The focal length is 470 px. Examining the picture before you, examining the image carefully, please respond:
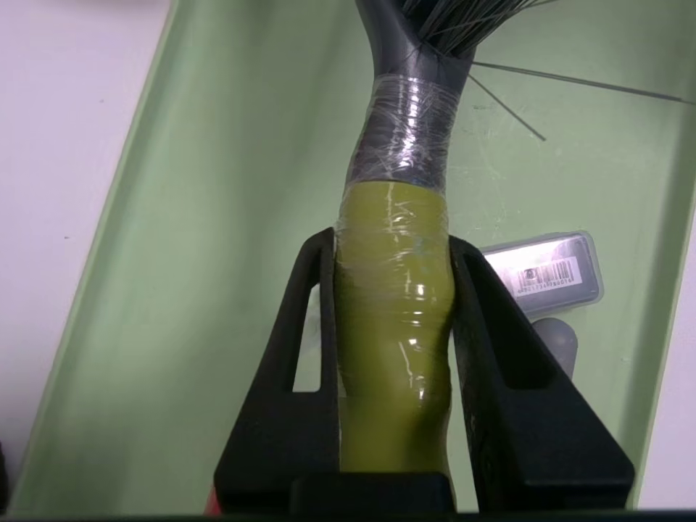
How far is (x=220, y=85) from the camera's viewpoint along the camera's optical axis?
0.227 metres

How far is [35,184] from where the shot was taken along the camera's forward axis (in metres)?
0.217

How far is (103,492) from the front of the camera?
0.674ft

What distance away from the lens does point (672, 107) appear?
0.801 ft

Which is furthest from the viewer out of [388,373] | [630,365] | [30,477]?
[630,365]

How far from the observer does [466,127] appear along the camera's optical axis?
0.768 feet

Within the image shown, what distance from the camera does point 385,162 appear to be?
103 millimetres

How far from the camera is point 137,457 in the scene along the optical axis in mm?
208

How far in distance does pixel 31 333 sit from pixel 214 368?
0.084m

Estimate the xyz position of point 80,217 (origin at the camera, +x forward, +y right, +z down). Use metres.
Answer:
(0.217, -0.124, -0.020)

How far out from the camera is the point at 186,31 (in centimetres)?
22.9

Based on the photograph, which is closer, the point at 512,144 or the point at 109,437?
the point at 109,437

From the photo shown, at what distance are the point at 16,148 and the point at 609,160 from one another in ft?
0.952

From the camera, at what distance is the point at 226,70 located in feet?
0.749

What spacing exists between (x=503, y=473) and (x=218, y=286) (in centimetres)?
17.5

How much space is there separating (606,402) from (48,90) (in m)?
0.308

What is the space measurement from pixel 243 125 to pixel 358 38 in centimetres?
7.3

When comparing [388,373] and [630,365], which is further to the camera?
[630,365]

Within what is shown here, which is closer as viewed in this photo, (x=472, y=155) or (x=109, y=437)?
(x=109, y=437)

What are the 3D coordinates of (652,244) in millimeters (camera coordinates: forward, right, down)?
(236, 156, -8)

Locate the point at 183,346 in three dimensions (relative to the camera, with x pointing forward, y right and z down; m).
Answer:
(0.214, -0.075, 0.039)

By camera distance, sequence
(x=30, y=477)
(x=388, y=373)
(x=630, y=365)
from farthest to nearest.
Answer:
(x=630, y=365), (x=30, y=477), (x=388, y=373)

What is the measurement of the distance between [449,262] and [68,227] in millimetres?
190
